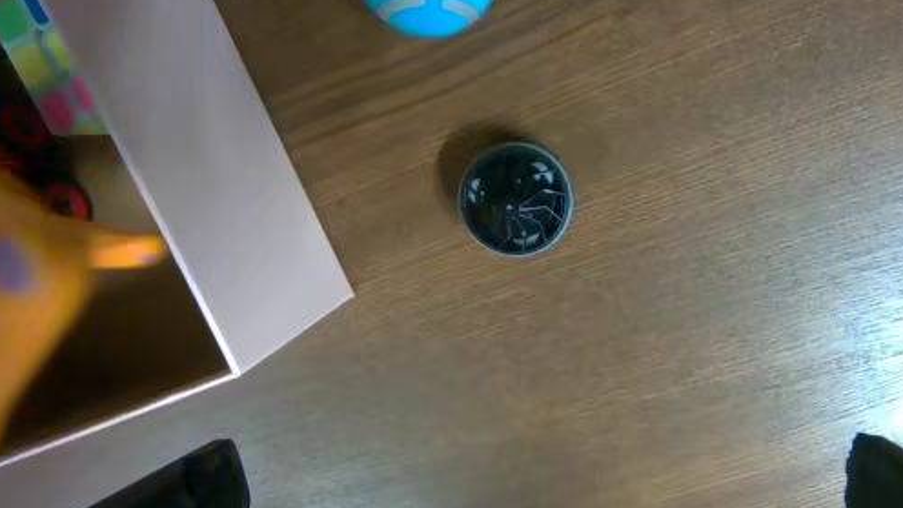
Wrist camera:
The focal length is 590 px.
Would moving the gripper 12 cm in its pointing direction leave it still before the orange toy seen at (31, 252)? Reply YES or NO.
NO
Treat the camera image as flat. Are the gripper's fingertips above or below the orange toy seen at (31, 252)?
below
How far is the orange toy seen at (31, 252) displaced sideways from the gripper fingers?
15.1 cm left
